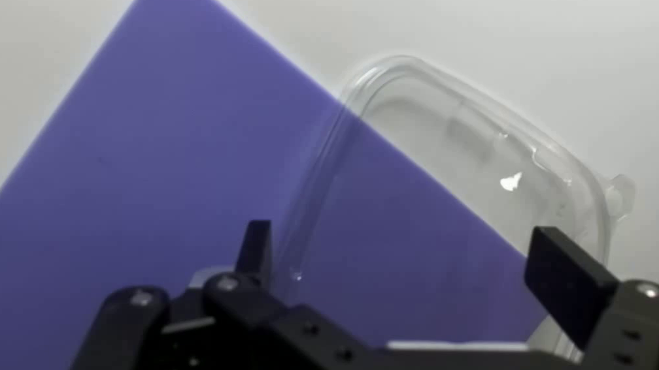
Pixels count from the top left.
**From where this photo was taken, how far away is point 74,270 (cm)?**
15.1 centimetres

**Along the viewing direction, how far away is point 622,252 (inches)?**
11.4 inches

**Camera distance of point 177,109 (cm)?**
14.7 centimetres

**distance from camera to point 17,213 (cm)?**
13.7 centimetres

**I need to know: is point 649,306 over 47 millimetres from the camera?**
yep

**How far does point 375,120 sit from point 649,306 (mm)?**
102 millimetres

